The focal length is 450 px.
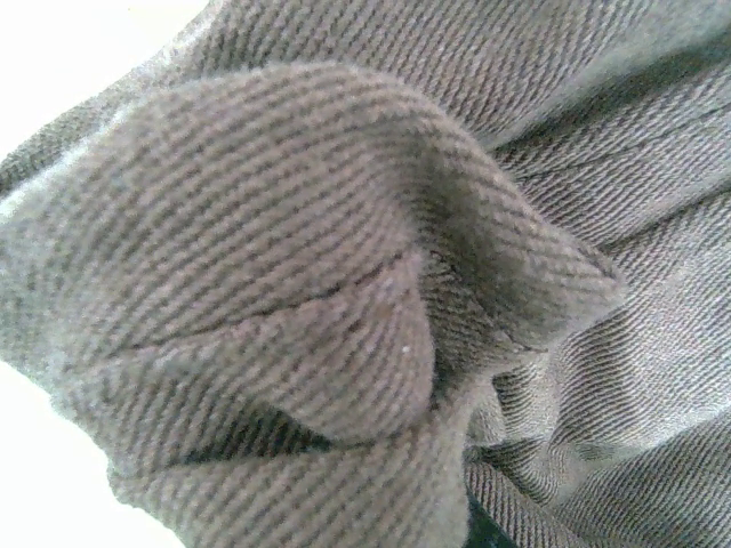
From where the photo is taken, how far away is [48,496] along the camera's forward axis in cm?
11.5

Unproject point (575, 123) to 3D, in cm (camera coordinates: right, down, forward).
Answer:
(3.4, -2.5, 7.1)

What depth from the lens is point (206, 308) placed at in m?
0.050

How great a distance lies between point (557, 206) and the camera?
0.074m

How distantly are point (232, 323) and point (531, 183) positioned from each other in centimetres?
5.3

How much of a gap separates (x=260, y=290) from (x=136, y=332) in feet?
0.049

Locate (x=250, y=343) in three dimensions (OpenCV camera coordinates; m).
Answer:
(-0.013, 0.007, 0.050)

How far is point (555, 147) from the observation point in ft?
0.236

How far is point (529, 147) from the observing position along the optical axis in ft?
0.238

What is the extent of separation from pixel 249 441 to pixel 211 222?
0.027 m

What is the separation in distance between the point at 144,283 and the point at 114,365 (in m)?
0.010

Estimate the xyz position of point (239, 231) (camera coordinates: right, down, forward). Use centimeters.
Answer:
(-1.4, -0.5, 5.0)

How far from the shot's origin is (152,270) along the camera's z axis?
0.165 ft

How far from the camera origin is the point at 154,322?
5.0cm

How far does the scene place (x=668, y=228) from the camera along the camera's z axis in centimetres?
8.0

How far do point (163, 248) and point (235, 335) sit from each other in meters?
0.013

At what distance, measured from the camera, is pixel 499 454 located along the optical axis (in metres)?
0.094
